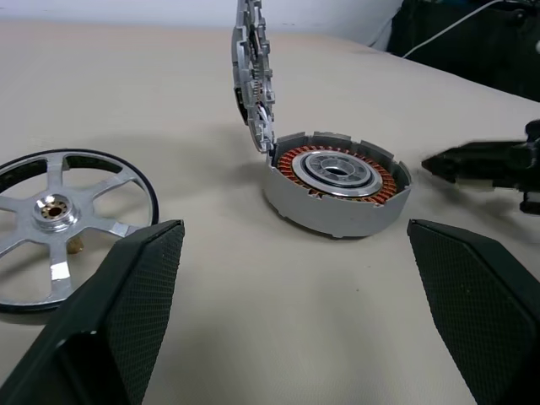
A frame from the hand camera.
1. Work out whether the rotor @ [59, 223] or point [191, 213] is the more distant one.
Point [191, 213] is deeper.
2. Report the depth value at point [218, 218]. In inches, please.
I'd estimate 7.5 inches.
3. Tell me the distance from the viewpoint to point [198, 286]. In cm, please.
Looks like 14.9 centimeters.
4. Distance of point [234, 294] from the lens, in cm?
Approximately 14.8 centimeters.
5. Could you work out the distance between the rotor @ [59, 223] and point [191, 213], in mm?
My estimate is 72 millimeters.
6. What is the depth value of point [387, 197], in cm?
19.2 centimeters from the camera.
